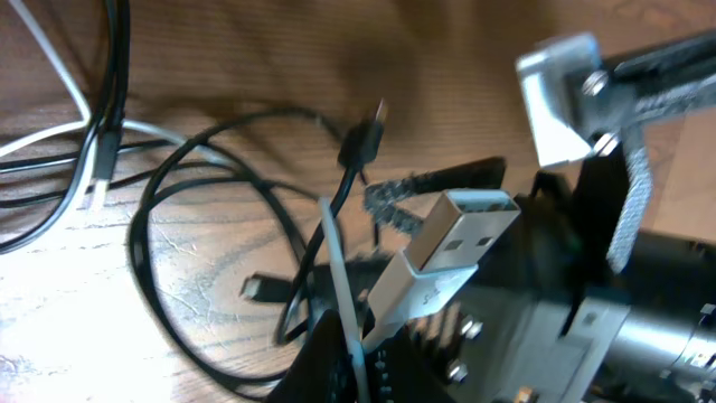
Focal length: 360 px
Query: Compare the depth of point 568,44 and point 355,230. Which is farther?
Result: Point 355,230.
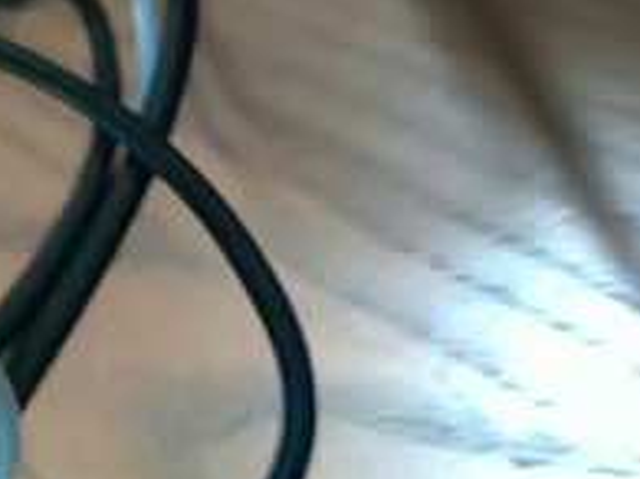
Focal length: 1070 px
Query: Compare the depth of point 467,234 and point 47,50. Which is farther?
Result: Point 47,50.
